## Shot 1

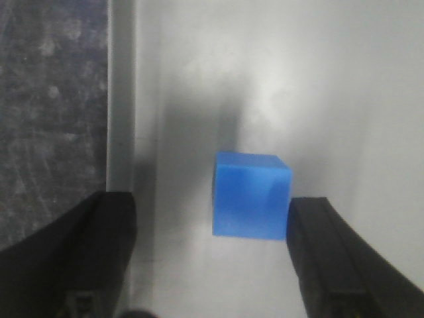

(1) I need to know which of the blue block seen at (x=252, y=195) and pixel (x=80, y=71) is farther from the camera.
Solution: Pixel (x=80, y=71) is the farther one.
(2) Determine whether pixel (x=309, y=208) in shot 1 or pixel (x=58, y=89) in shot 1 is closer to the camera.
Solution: Pixel (x=309, y=208) in shot 1 is closest.
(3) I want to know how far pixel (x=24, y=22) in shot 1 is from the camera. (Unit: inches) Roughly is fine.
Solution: Roughly 7 in from the viewpoint.
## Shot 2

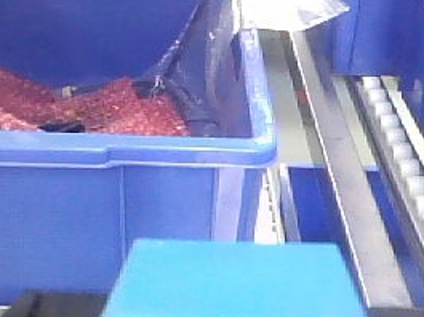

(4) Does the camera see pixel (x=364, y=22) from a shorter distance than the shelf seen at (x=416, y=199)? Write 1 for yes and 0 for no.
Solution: 0
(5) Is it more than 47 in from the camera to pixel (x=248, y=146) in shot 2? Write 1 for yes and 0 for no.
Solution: 0
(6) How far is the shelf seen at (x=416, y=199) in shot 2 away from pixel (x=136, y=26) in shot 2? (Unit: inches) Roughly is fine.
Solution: About 16 in apart.
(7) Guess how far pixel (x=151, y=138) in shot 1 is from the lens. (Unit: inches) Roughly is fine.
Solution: Close to 7 in.
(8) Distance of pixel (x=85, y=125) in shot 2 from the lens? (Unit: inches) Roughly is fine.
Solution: Looks like 30 in.
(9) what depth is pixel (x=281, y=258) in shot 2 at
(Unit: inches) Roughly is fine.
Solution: Roughly 5 in from the viewpoint.
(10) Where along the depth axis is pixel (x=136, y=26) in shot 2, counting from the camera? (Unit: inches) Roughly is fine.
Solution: Pixel (x=136, y=26) in shot 2 sits about 38 in away.
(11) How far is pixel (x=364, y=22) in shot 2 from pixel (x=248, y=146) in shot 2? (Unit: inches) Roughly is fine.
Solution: 21 in
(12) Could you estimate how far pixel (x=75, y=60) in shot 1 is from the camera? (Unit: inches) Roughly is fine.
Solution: Its depth is about 7 in.
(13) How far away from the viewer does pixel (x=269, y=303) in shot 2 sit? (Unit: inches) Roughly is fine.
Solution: 4 in or so.
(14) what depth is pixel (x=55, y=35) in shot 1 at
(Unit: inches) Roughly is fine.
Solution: 7 in.
